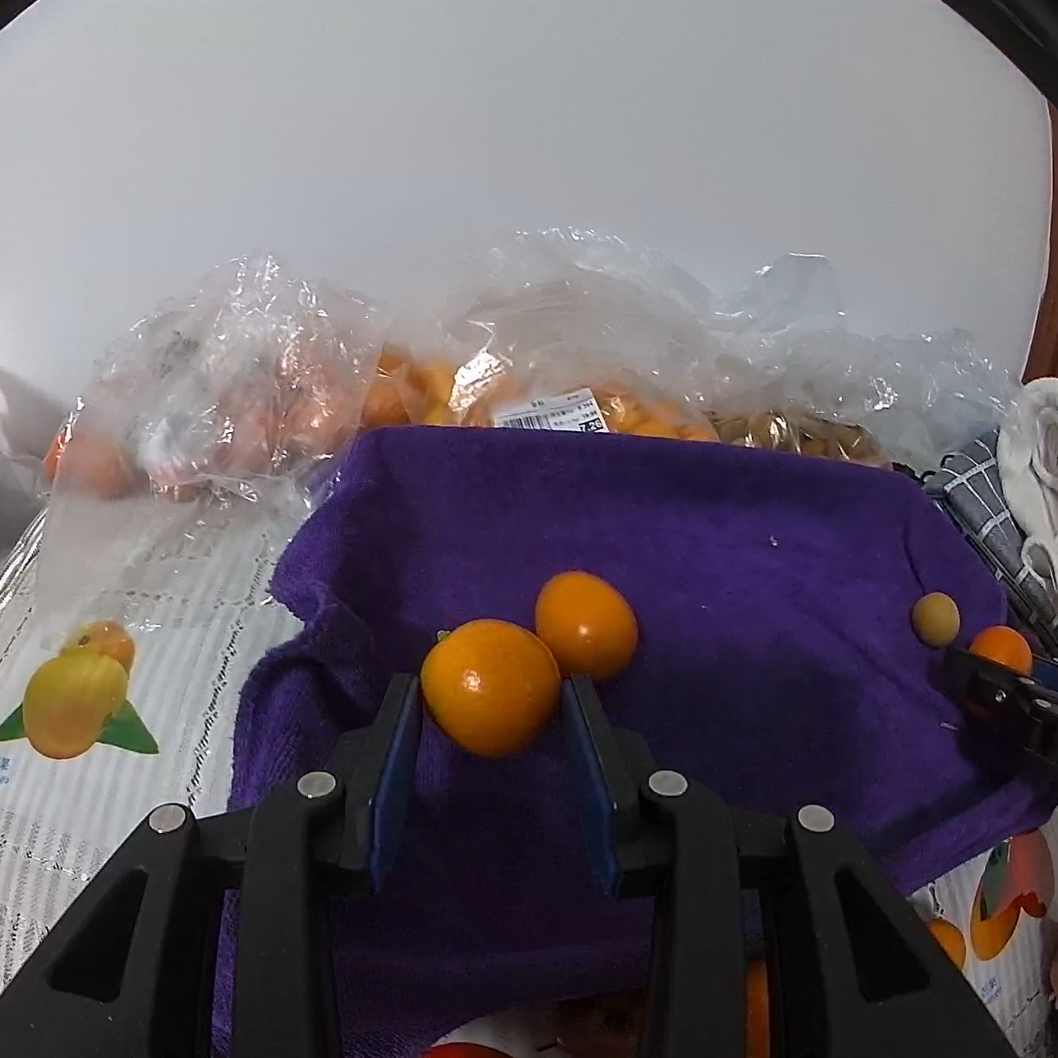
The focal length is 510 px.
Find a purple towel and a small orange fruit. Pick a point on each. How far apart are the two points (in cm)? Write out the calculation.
Purple towel: pixel (778, 678), depth ≈ 16.6 cm
Small orange fruit: pixel (490, 685), depth ≈ 10.8 cm
Gap in the image plane ≈ 11.0 cm
Depth gap = 16.6 - 10.8 = 5.8 cm
Distance = √(gap in the image plane² + depth gap²) = √(11.0² + 5.8²) = 12.4 cm
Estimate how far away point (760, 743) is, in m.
0.145
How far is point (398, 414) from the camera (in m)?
0.256
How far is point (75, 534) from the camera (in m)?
0.208
